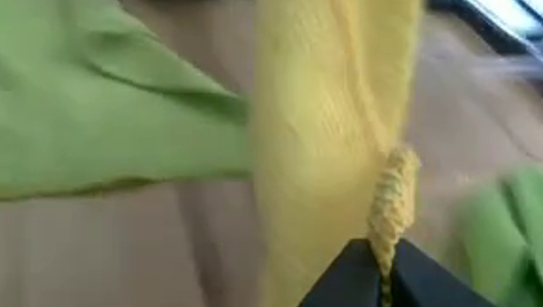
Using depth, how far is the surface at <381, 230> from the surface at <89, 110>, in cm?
About 38.4 cm, straight-line.
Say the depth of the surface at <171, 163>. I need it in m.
Roughly 0.429 m from the viewpoint.
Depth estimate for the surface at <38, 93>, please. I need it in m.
Approximately 0.457 m.
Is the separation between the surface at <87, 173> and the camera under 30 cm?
no
